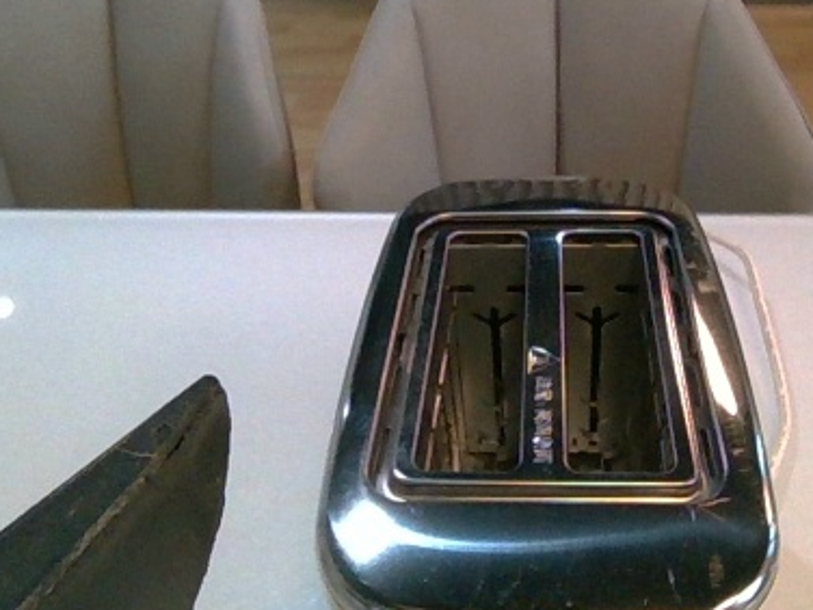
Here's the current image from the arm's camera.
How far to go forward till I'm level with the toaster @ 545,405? Estimated 0.158 m.
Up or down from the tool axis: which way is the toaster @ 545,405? Shift down.
